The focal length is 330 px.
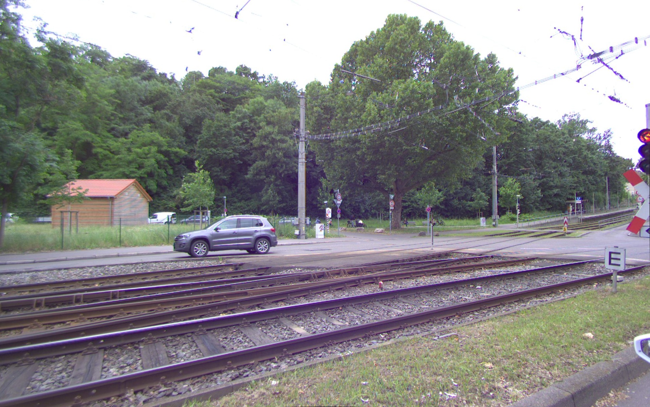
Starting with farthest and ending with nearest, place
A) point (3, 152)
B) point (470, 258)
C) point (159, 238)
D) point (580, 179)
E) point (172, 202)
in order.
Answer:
point (580, 179)
point (172, 202)
point (159, 238)
point (3, 152)
point (470, 258)

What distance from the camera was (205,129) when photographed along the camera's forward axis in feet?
171

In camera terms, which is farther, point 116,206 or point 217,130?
point 217,130

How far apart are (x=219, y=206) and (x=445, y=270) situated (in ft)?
153

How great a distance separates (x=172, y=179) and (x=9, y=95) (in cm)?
4036

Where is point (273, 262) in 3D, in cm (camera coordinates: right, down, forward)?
(-180, 176, 1097)

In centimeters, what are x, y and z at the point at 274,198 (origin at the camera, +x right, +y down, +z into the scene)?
(-783, -108, 4887)

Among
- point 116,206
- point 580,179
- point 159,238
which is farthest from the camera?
point 580,179

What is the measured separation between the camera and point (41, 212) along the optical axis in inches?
1850

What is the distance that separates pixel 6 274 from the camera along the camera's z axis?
870 cm

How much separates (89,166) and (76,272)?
4863 centimetres

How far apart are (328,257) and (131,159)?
157 feet

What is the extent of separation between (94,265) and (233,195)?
146 feet

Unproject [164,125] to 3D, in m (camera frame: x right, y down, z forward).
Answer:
(-26.14, -12.34, 53.31)

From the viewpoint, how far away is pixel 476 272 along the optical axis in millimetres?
9400

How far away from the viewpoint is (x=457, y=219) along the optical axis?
49.7 m

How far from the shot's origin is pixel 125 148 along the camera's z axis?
48044 millimetres

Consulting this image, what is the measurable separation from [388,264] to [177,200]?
47365mm

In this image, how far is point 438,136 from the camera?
33325mm

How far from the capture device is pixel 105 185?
103ft

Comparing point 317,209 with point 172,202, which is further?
point 317,209

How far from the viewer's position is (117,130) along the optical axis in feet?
172
